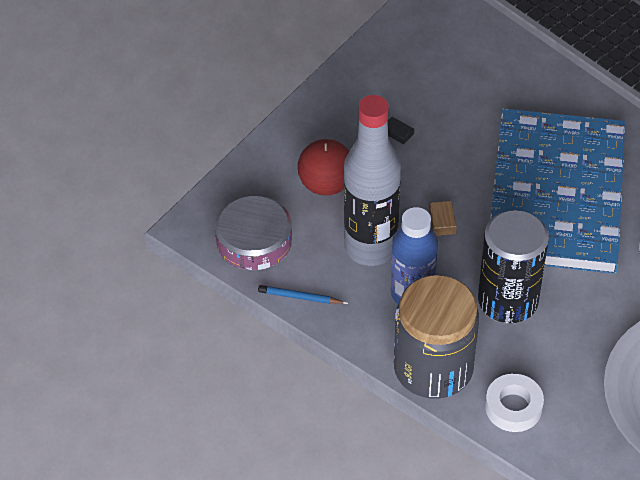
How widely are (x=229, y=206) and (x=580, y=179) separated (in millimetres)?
401

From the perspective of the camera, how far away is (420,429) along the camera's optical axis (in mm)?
2521

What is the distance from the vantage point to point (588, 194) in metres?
1.88

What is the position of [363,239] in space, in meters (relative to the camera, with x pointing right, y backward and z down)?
(0.047, -1.806, -0.001)

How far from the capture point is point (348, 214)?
1.79 m

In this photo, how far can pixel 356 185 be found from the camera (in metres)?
1.74

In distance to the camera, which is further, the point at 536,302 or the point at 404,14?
the point at 404,14

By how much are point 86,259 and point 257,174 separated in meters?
0.87

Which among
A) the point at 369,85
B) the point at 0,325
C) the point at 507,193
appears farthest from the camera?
the point at 0,325

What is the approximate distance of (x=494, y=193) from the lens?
187.7 cm

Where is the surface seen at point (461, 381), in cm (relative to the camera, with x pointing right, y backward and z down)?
(14.7, -172.0, 14.7)

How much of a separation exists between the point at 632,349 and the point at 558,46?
1.476ft

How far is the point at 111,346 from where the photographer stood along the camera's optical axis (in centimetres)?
262.1

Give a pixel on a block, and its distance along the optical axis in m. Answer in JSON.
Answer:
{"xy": [399, 130], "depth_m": 1.946}

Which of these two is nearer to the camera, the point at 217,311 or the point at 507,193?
the point at 507,193

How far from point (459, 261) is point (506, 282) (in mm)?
123

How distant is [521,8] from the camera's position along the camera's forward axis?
205.9cm

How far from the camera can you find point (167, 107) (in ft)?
9.61
